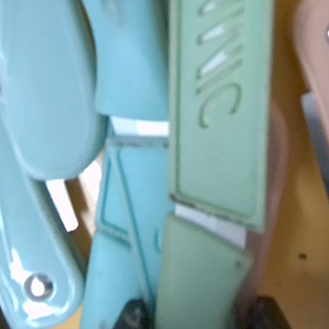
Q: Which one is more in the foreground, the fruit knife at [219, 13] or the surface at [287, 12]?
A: the fruit knife at [219, 13]
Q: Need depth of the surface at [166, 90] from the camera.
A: 83 mm
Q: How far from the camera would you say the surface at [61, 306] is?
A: 110 mm
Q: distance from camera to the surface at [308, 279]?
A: 109 mm
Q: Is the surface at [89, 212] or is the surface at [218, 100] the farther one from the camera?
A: the surface at [89, 212]
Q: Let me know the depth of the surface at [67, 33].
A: 88 mm
